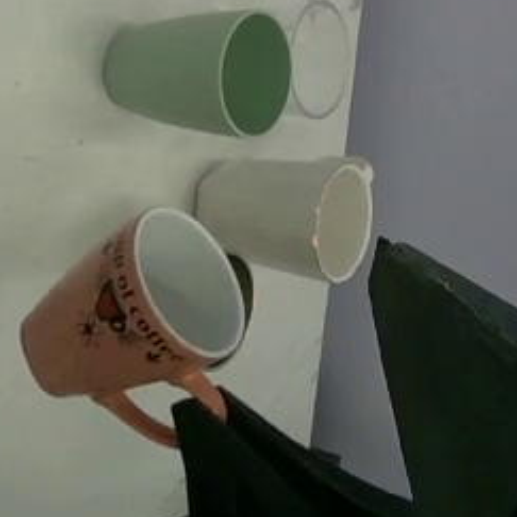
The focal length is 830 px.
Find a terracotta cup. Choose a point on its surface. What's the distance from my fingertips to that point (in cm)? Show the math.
Where the fingertips would meet: pixel (118, 297), depth: about 14.8 cm
Terracotta cup: pixel (147, 311), depth: about 32.4 cm
Forward = object depth - fingertip depth = 32.4 - 14.8 = 17.6 cm
Right of the fingertips: about 0.2 cm
Down from the fingertips: about 3.5 cm
Total distance = sqrt(forward^2 + right^2 + down^2) = sqrt(17.6^2 + 0.2^2 + 3.5^2) = 17.9 cm
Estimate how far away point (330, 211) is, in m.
0.62
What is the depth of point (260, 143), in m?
0.70
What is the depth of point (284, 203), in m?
0.57
